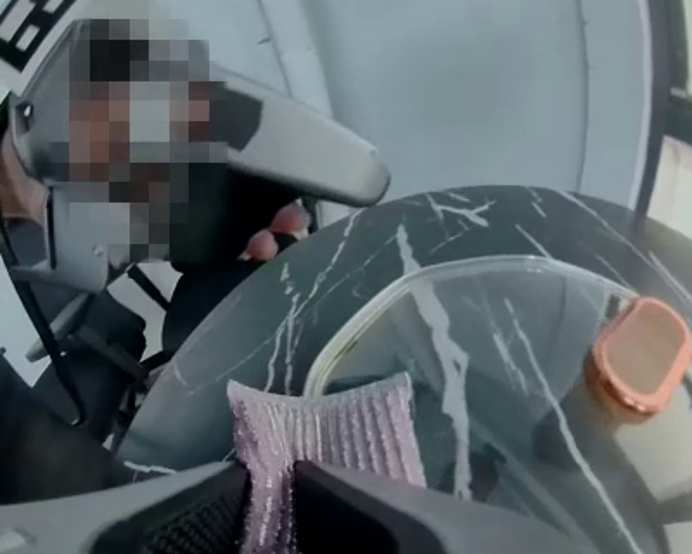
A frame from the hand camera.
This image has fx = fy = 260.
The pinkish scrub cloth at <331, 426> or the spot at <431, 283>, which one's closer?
pinkish scrub cloth at <331, 426>
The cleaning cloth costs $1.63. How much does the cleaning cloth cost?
The cleaning cloth costs $1.63.
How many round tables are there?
Just one.
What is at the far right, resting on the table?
It is a rounded oblong object with a shiny copper-coloured rim.
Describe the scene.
A gripper holds a ribbed, pale pink cloth over a dark round table with white marble-like veins. A clear, curved-edged item and a copper-rimmed object are on the table. Behind it, at the upper left, is a partly pixelated area with grey equipment near a pale wall.
